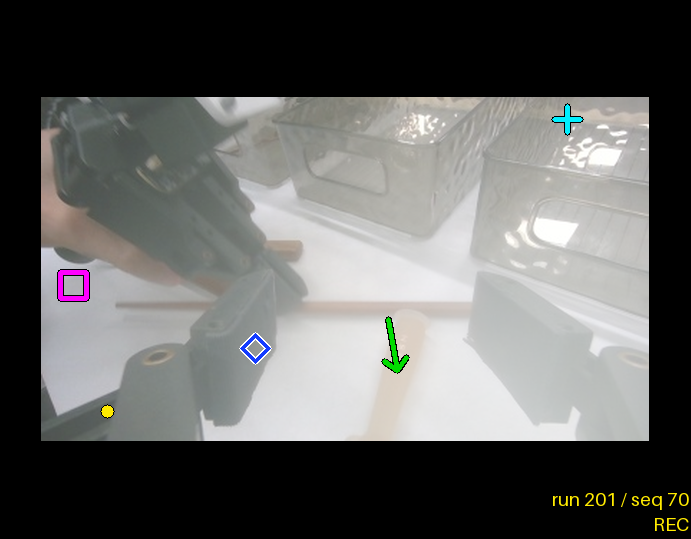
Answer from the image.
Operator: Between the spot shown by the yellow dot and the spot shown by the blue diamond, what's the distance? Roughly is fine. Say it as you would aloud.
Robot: three centimetres
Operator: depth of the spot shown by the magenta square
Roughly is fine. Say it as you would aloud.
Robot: twenty-seven centimetres
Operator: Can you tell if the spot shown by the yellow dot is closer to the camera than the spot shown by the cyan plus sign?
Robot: yep
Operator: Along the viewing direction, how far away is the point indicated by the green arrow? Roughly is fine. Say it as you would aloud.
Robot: seventeen centimetres
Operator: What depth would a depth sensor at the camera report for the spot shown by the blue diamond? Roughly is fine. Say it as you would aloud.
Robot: eight centimetres
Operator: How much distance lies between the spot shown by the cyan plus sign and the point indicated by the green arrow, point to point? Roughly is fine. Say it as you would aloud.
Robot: thirty-six centimetres
